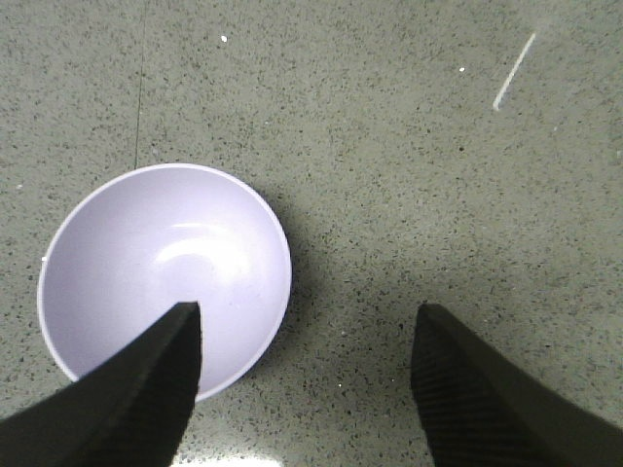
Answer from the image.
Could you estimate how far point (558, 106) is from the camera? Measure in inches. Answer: About 15in
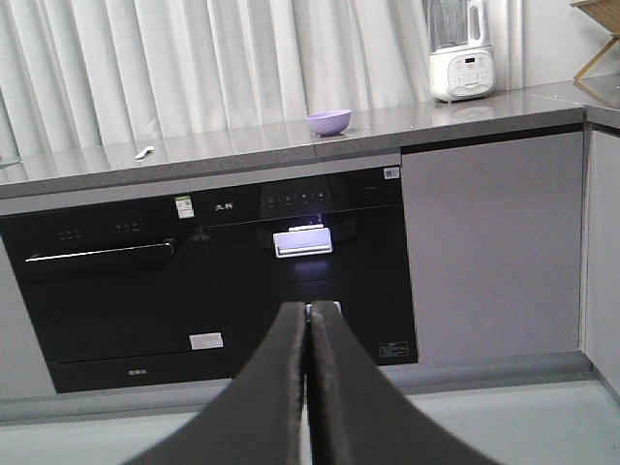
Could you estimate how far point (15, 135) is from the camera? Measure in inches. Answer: About 79in
